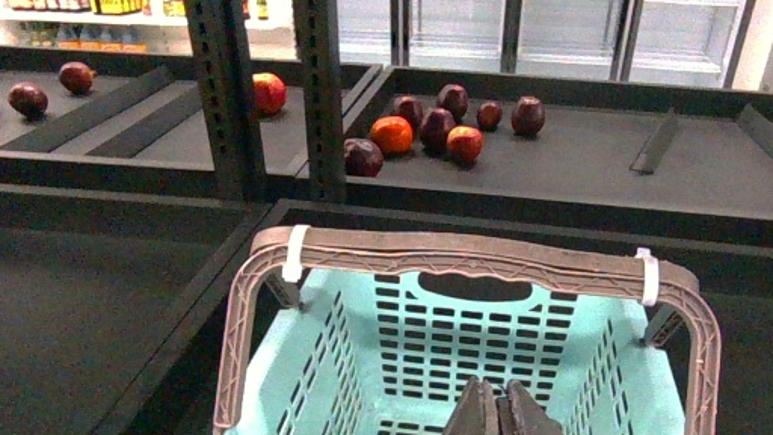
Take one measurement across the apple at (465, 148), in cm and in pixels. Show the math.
Actual size ≈ 7.9 cm
Edges: (465, 126), (465, 165)
Apparent size = 165 - 126 = 39 px
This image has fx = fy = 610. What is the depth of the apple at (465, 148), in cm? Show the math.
Distance = focal length · actual size / apparent size = 610 · 7.9 / 39 = 123.6 cm
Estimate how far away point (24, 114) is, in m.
1.390
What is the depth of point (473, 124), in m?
1.431
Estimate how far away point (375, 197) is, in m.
0.983
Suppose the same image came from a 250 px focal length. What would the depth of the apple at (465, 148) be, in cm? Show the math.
Distance = focal length · actual size / apparent size = 250 · 7.9 / 39 = 50.6 cm
